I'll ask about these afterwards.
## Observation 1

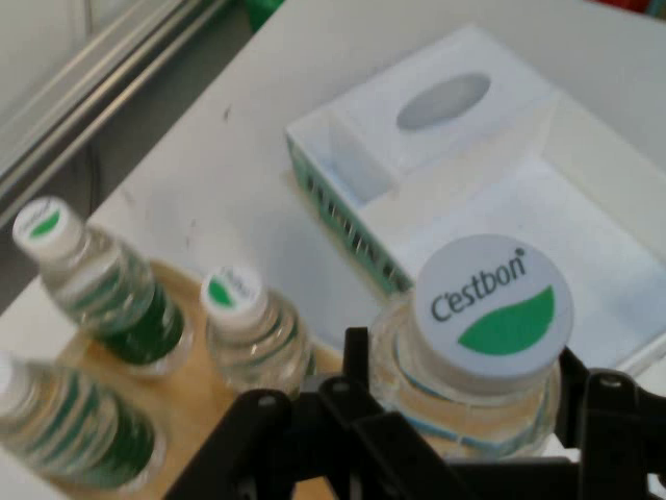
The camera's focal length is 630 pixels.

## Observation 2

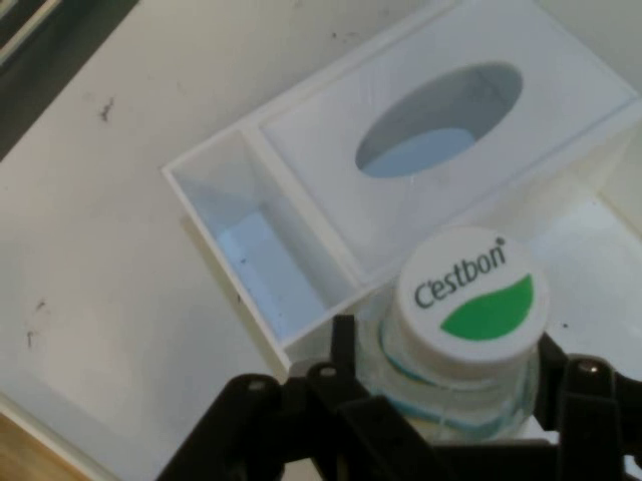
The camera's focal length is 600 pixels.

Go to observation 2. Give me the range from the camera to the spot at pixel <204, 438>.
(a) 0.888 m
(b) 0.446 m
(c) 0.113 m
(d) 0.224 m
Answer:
(c) 0.113 m
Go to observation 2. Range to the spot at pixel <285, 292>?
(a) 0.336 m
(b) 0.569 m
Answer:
(a) 0.336 m
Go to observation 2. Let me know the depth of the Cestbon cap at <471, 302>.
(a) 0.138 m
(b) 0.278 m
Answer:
(a) 0.138 m
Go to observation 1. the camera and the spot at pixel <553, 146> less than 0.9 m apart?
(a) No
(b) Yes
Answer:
(b) Yes
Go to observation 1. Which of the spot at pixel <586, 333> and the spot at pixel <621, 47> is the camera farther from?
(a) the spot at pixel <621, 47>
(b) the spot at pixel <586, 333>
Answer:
(a) the spot at pixel <621, 47>
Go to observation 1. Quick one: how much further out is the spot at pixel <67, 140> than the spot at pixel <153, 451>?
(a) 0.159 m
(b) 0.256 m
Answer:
(b) 0.256 m
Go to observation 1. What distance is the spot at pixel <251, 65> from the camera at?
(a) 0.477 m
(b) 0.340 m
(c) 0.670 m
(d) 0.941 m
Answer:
(c) 0.670 m
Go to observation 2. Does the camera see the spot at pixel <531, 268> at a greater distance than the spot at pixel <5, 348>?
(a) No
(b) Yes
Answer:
(a) No
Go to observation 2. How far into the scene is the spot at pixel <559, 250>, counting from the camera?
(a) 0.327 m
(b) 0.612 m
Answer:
(a) 0.327 m
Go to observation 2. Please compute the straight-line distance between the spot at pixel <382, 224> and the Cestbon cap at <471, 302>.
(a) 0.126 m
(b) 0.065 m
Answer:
(a) 0.126 m
